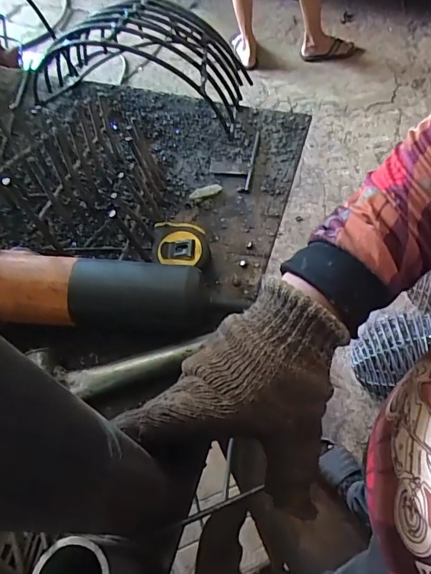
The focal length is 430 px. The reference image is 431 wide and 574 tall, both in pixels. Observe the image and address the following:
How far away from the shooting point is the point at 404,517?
0.265 metres

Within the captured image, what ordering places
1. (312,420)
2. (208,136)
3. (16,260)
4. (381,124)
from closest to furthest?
(312,420) → (16,260) → (208,136) → (381,124)

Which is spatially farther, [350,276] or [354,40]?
[354,40]

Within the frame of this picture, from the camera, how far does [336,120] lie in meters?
1.786

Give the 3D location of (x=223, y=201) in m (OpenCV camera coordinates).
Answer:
(0.008, -0.091, 0.459)

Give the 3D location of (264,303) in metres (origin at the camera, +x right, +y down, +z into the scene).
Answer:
(0.034, 0.011, 0.301)

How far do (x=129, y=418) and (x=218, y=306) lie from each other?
14.1 cm

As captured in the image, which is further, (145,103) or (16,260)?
(145,103)

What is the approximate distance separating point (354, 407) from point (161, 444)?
107.4 cm

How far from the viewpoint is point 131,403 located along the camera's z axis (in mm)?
364

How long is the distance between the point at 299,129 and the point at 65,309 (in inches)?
12.91

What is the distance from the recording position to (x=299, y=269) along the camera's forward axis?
0.295 meters

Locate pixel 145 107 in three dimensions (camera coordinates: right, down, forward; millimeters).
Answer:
(-86, -219, 529)

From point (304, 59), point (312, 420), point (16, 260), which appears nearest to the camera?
point (312, 420)

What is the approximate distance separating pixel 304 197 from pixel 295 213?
0.255ft

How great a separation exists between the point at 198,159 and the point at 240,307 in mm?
197

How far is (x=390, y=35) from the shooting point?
207.4 cm

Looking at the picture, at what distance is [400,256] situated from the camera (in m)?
0.285

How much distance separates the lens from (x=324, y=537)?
1115 mm

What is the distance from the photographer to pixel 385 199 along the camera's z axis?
290 mm

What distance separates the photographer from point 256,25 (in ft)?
7.092

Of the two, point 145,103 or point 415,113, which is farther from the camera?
point 415,113

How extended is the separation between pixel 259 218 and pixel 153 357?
18.2 cm
